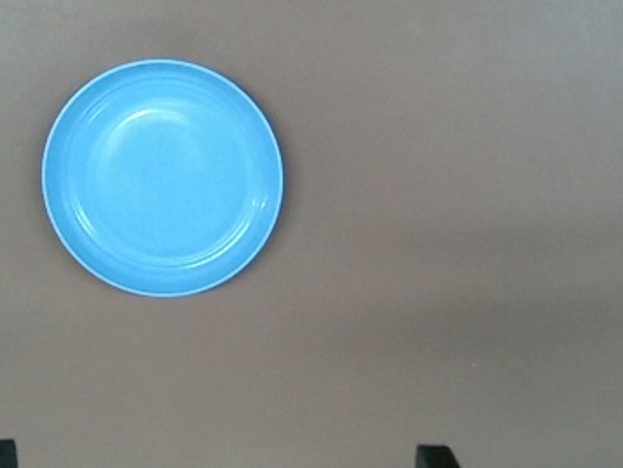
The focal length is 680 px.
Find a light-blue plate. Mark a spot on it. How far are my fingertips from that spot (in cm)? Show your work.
Where the fingertips would meet: at (223, 458), depth ≈ 16.4 cm
Light-blue plate: at (161, 158), depth ≈ 57.3 cm
Ahead = object depth - fingertip depth = 57.3 - 16.4 = 40.9 cm
Right of the fingertips ≈ -7.9 cm
Down from the fingertips ≈ -10.6 cm
Straight-line distance = sqrt(ahead^2 + right^2 + down^2) = sqrt(40.9^2 + (-7.9)^2 + (-10.6)^2) = 43.0 cm
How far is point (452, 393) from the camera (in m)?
0.620
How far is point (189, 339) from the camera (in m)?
0.602
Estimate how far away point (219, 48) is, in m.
0.564
